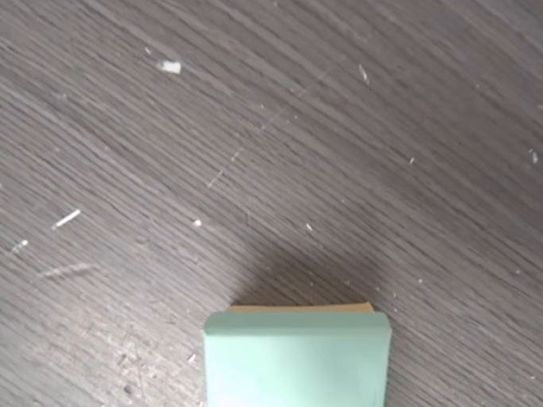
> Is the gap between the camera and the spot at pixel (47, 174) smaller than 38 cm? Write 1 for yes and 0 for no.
1
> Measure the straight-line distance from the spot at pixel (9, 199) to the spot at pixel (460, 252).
15.0 cm.
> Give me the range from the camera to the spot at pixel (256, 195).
17.8 cm.
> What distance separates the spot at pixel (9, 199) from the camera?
18.7 cm.
